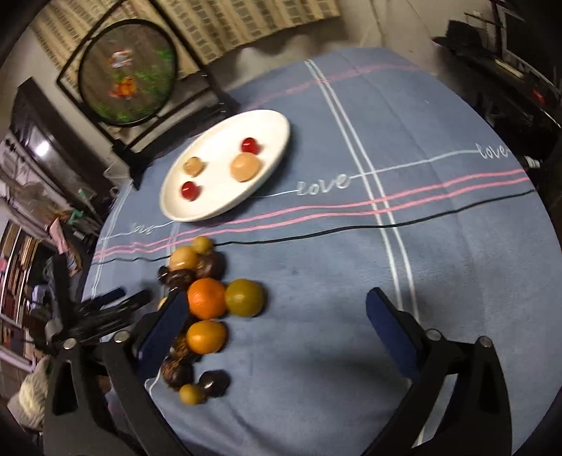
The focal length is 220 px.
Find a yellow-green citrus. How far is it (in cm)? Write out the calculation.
Position in the image: (244, 297)
Edge pixels: (224, 298), (265, 298)
Size in the image = 265 − 224 = 41 px
Physical size ≈ 4.0 cm
Depth = focal length × physical size / size in the image = 220 × 4.0 / 41 = 21.5 cm
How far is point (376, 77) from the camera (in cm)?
31.2
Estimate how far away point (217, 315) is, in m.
0.210
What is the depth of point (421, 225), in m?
0.176
